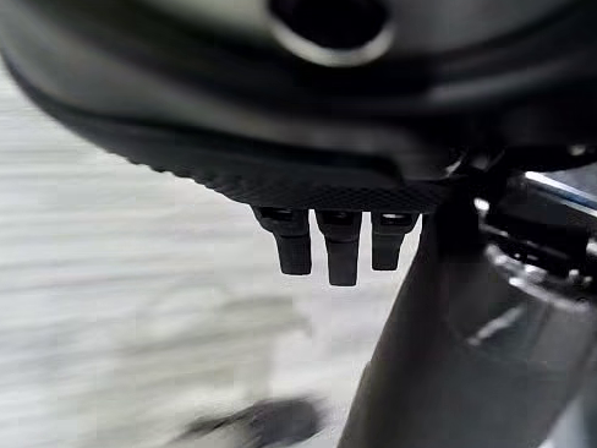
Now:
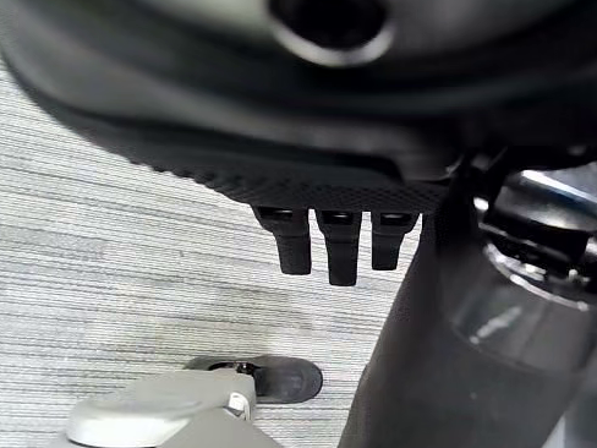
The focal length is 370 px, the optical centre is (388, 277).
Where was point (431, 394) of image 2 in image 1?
on the gripper
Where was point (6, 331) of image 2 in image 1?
out of view
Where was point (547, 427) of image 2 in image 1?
on the gripper
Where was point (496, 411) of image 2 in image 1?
on the gripper
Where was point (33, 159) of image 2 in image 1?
out of view
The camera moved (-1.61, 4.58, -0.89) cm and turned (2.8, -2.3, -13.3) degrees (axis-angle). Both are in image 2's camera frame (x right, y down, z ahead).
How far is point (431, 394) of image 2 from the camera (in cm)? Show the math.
Same point in image 1: it moves with the camera, so can't triangulate
Depth ≈ 8.4 cm
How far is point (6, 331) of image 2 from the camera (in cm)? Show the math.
Same point in image 1: out of view, so can't triangulate
Depth ≈ 49.2 cm
